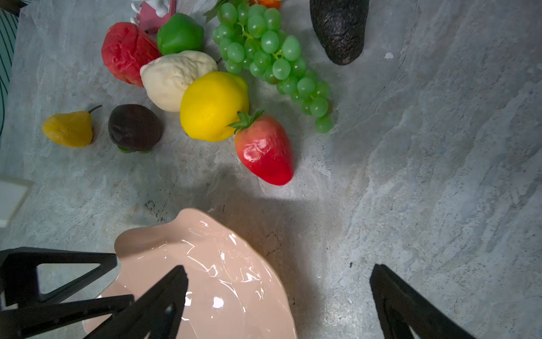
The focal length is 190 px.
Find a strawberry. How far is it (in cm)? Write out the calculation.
Position in the image: (264, 152)
Endpoints: (254, 114), (273, 184)
Size in the image = √((273 − 254)² + (184 − 114)²) = 73 px
Real size ≈ 7.5 cm
Depth = focal length × real size ÷ size in the image = 190 × 7.5 ÷ 73 = 19.5 cm
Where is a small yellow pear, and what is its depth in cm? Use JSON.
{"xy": [68, 129], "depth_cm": 30.3}
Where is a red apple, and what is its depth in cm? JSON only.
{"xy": [127, 56], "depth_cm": 25.2}
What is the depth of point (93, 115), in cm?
34.7
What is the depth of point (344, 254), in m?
0.20
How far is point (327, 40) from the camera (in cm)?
19.1
